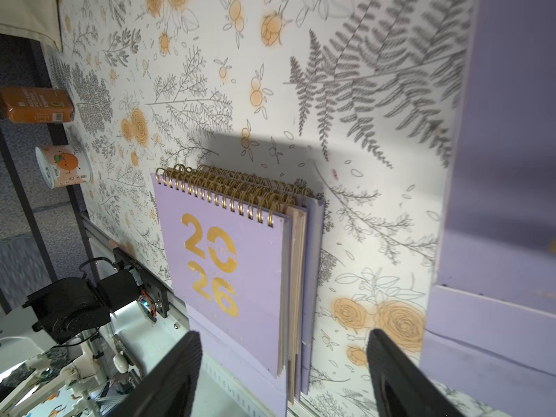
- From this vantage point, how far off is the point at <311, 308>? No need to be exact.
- 205mm
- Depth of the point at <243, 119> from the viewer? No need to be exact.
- 206mm
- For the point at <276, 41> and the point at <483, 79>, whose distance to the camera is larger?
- the point at <276, 41>
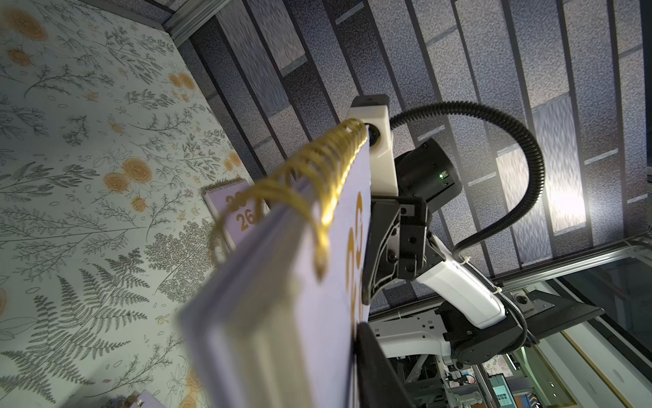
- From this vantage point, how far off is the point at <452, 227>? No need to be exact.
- 701mm
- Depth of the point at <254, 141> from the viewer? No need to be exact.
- 691mm
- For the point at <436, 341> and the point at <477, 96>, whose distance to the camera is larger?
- the point at <477, 96>
